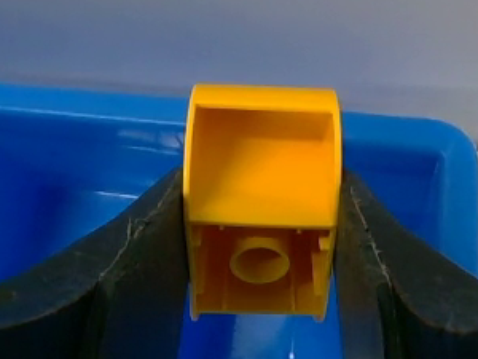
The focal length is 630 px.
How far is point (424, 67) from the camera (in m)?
0.22
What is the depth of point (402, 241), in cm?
9.8
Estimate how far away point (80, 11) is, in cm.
22.3
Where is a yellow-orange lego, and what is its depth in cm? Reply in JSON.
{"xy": [263, 157], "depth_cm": 13.9}
